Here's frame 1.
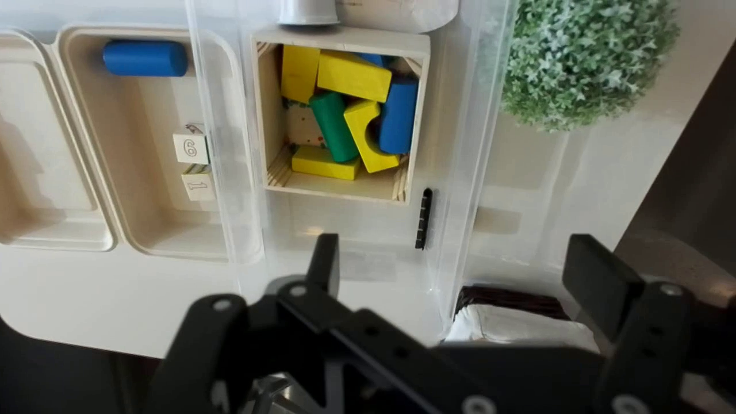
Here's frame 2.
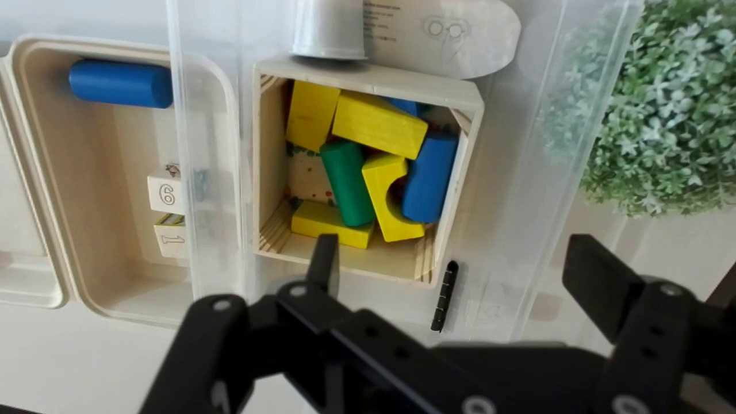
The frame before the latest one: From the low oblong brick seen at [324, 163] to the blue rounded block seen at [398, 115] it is 3.3 inches.
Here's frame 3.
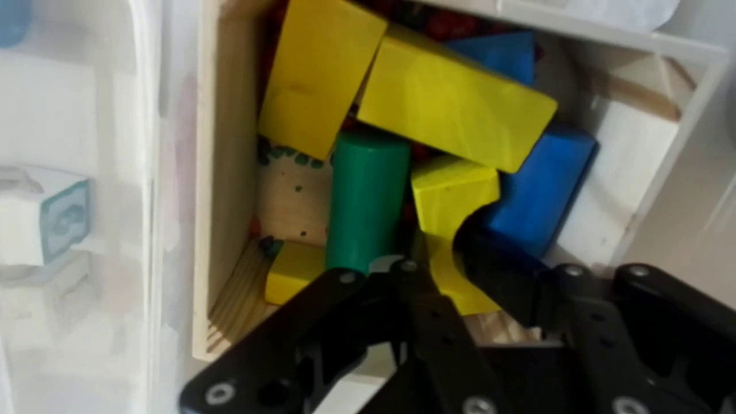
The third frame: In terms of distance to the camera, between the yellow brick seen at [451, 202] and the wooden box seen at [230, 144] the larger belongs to the yellow brick.
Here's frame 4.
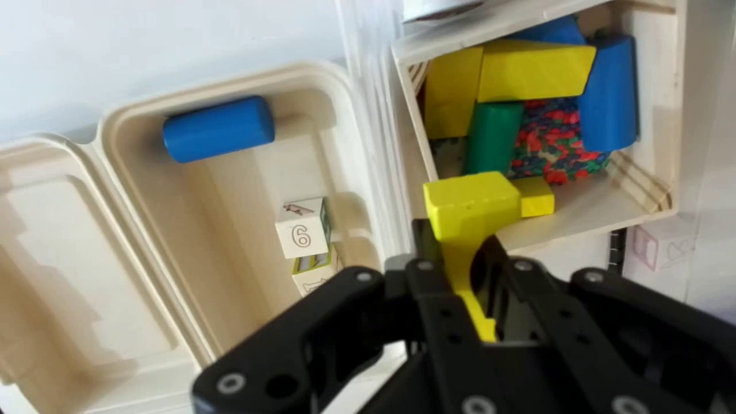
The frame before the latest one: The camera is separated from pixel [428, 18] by 5.8 inches.
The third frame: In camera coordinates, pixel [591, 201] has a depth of 5.8 inches.
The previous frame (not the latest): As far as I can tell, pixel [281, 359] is 3.5 inches from the camera.
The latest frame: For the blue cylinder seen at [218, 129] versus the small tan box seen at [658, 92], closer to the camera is the small tan box.
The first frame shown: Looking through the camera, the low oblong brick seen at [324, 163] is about 15.3 inches away.
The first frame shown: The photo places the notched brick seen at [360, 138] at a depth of 14.5 inches.
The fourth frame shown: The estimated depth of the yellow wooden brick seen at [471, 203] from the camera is 5.7 inches.
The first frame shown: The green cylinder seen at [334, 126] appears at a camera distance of 14.5 inches.
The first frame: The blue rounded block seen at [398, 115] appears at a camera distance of 14.1 inches.
